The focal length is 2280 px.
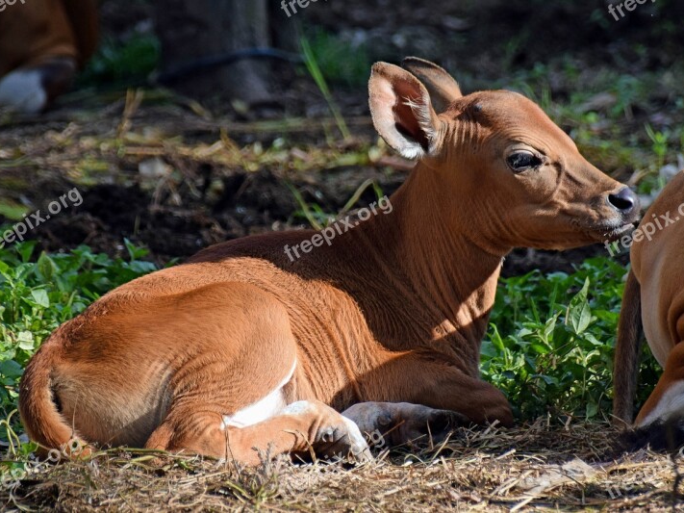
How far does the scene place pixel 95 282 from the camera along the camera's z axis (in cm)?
1201

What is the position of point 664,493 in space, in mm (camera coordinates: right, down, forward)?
(1090, 801, 7707)

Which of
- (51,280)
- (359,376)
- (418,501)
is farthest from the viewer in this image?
(51,280)

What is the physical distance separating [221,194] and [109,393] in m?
7.08

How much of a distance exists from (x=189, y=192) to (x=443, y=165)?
5.94 meters

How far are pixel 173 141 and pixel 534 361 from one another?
771 cm

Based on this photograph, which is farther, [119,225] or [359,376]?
[119,225]

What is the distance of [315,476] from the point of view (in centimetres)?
822

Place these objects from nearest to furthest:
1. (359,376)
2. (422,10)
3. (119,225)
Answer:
(359,376) < (119,225) < (422,10)

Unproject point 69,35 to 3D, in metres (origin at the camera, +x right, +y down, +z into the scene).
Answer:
(-2.62, -2.13, 21.97)

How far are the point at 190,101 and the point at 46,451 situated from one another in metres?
12.1

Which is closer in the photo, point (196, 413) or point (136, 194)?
point (196, 413)

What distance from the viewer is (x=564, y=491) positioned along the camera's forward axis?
7901mm

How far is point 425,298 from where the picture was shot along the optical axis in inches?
399

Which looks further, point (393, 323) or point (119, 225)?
point (119, 225)

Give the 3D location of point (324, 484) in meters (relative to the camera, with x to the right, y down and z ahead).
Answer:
(-0.06, 0.80, 8.05)

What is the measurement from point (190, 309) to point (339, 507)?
56.6 inches

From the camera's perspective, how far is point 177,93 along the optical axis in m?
20.8

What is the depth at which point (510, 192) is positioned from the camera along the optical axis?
31.5 feet

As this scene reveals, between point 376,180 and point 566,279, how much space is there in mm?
3937

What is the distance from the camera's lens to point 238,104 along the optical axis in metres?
20.1

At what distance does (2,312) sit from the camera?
1125 centimetres

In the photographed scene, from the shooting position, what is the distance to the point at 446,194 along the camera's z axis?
10067mm
